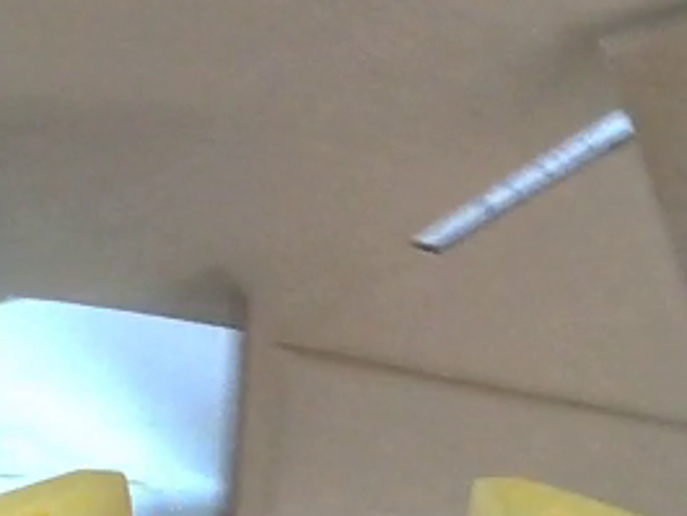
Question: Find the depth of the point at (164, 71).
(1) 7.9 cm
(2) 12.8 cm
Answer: (2)

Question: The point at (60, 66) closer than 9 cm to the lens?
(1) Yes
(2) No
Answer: (2)

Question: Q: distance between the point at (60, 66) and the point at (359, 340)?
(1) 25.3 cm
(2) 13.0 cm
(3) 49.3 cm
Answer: (2)

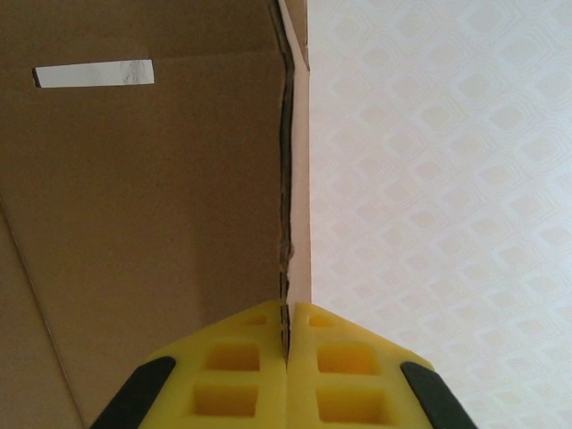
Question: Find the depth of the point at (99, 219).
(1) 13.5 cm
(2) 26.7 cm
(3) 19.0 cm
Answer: (1)

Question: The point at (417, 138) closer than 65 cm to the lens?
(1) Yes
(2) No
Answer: (1)

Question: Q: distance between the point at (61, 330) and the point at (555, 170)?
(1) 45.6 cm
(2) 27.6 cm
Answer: (1)

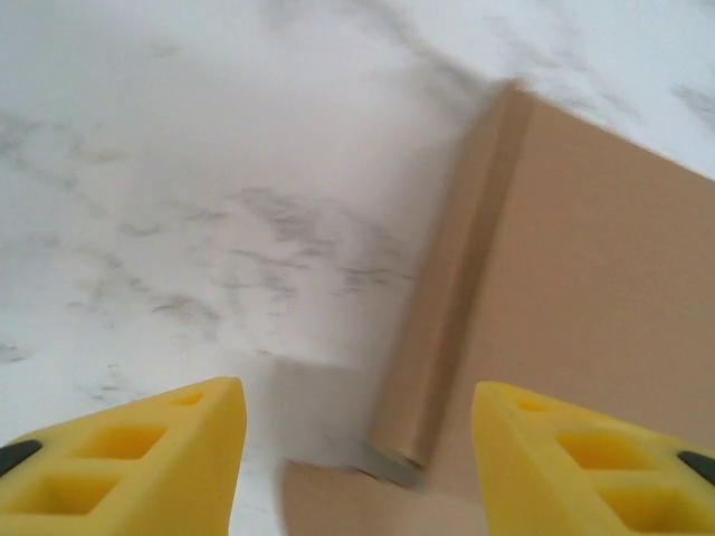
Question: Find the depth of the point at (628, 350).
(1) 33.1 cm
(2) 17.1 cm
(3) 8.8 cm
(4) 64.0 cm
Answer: (2)

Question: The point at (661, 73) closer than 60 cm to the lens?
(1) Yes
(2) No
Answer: (1)

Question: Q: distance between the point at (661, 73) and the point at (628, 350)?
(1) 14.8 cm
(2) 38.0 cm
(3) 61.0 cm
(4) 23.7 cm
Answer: (4)

